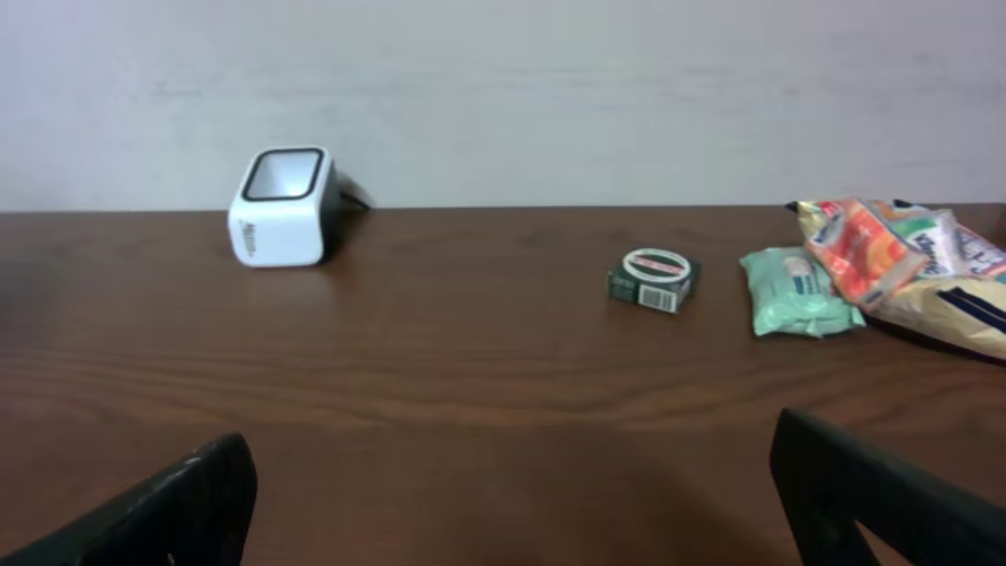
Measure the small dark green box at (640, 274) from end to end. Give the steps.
Real span ≈ 6.6 cm
Opposite edges: (613, 267), (691, 287)
Span in the image = sqrt((691 - 613)^2 + (287 - 267)^2) = 81 px
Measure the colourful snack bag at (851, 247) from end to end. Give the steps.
Real span ≈ 7.3 cm
Opposite edges: (824, 224), (897, 287)
Span in the image = sqrt((897 - 824)^2 + (287 - 224)^2) = 96 px
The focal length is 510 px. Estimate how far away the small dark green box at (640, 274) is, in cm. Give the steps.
Depth = focal length * real span / span in the image = 510 * 6.6 / 81 = 41.6 cm
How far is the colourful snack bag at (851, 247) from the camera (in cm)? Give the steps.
Depth = focal length * real span / span in the image = 510 * 7.3 / 96 = 38.8 cm
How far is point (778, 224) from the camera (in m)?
0.564
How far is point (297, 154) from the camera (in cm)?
53.5
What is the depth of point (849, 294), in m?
0.371
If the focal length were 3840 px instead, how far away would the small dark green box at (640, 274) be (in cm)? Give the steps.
Depth = focal length * real span / span in the image = 3840 * 6.6 / 81 = 312.9 cm
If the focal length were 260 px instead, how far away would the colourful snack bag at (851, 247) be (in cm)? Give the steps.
Depth = focal length * real span / span in the image = 260 * 7.3 / 96 = 19.8 cm
